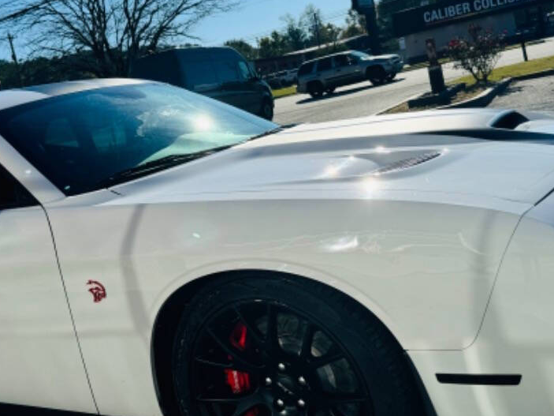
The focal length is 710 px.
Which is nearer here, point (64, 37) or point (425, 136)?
point (425, 136)

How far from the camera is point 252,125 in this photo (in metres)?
3.56

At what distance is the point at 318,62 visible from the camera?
101 ft

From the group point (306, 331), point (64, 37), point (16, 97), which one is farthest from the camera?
point (64, 37)

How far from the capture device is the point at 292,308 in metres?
2.01

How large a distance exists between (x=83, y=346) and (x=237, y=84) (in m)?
13.6

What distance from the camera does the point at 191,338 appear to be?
2195 millimetres

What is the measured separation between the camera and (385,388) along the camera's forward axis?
1951 millimetres

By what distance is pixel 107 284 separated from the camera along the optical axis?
226 centimetres

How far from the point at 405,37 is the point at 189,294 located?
59858 mm

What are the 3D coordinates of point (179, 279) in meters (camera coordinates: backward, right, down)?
(-2.15, -0.30, 0.22)

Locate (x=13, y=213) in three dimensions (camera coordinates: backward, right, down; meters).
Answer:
(-2.49, -0.95, 0.02)

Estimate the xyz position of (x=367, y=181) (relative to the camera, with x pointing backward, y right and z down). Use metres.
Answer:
(-2.14, 0.26, -0.08)

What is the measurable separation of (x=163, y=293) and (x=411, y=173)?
2.73 ft

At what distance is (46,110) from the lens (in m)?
2.98

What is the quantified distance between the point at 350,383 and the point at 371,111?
14507mm

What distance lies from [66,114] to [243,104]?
12.8 m

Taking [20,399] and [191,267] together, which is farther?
[20,399]

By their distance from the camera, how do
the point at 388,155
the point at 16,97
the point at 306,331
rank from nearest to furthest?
the point at 306,331 → the point at 388,155 → the point at 16,97

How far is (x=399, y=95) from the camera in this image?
2010 centimetres

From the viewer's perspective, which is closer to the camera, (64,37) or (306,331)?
(306,331)

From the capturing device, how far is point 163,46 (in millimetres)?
32261

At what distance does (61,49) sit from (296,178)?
30406mm
